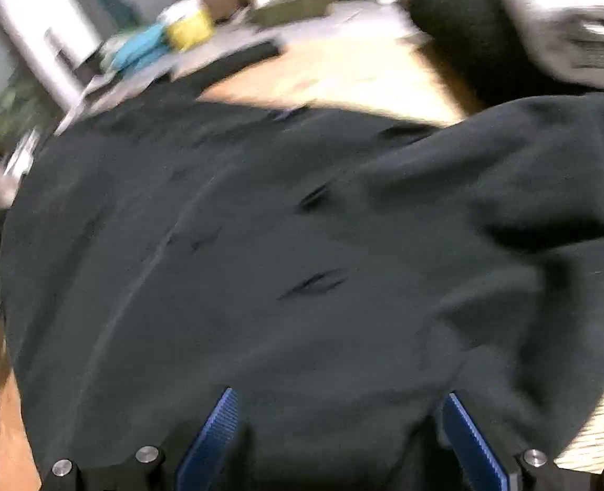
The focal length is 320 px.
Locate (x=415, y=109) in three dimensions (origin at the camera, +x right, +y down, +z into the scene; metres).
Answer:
(0.108, -0.142, 0.296)

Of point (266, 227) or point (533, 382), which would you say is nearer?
point (533, 382)

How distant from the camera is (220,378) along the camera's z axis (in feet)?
0.456

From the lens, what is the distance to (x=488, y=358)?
11.4 cm

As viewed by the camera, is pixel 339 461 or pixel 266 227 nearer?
pixel 339 461

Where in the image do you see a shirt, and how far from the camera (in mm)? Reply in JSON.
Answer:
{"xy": [282, 261], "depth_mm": 174}

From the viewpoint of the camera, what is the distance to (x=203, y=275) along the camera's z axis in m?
0.180

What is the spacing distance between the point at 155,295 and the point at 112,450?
91 mm

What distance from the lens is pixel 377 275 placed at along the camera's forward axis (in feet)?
0.503

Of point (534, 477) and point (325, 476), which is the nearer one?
point (534, 477)

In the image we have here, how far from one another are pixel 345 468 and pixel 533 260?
0.410 ft

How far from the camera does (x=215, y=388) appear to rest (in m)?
0.136

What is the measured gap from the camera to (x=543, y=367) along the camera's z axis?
97mm

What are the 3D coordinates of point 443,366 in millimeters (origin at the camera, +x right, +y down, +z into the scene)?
(58, 49, 118)

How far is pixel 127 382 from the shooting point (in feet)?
0.480

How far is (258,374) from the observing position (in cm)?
13.6

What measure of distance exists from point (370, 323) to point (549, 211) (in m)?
0.103

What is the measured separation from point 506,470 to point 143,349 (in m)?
0.172
